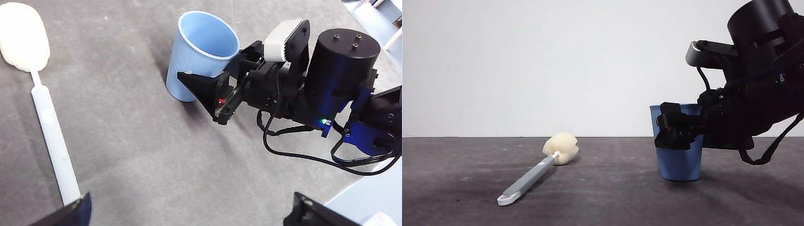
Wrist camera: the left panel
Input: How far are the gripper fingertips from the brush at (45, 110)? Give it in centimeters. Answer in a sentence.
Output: The distance from the fingertips to the brush at (45, 110) is 29.3 cm.
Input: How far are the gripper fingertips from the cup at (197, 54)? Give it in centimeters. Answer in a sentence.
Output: The distance from the fingertips to the cup at (197, 54) is 28.8 cm.
